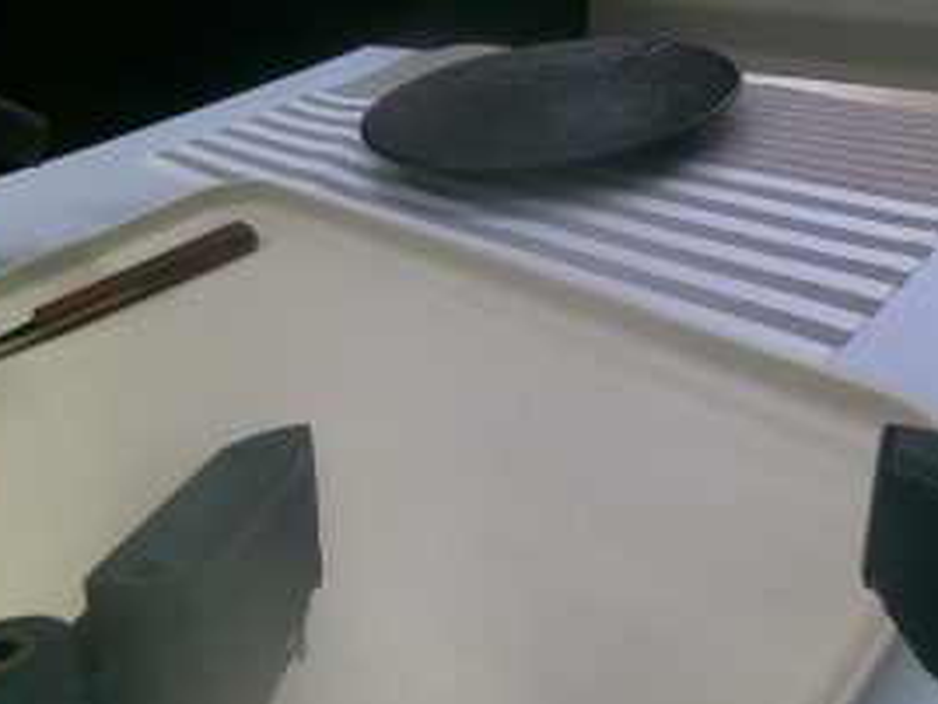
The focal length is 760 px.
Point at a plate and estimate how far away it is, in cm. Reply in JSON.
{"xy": [554, 96], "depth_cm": 45.4}
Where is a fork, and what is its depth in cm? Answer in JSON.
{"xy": [47, 330], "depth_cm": 30.9}
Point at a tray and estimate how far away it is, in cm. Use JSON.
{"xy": [519, 457], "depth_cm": 21.8}
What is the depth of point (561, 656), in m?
0.165
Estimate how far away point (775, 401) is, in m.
0.219
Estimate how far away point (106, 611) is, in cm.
6.3
